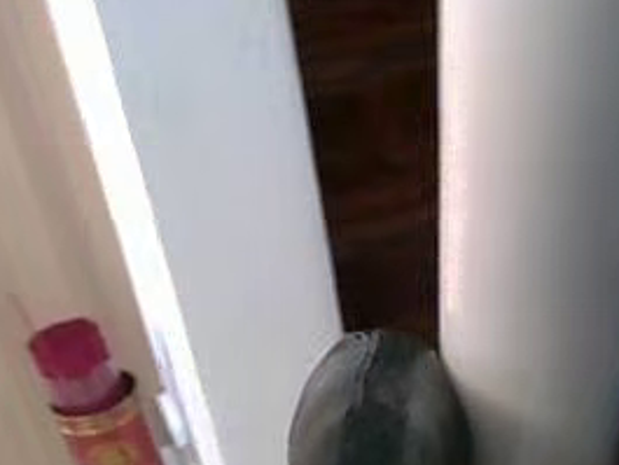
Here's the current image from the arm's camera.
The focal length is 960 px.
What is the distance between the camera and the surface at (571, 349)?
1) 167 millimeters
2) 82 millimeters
2) 82 millimeters
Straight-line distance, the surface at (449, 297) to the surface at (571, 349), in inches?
0.5 inches
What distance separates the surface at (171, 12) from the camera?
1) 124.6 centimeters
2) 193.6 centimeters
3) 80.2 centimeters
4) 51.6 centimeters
3) 80.2 centimeters
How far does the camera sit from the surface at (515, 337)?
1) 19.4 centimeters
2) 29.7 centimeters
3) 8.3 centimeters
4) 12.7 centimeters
3) 8.3 centimeters
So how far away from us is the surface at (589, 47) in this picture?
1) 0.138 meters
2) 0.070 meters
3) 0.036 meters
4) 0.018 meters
2) 0.070 meters
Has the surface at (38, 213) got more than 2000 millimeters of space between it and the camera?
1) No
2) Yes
1) No
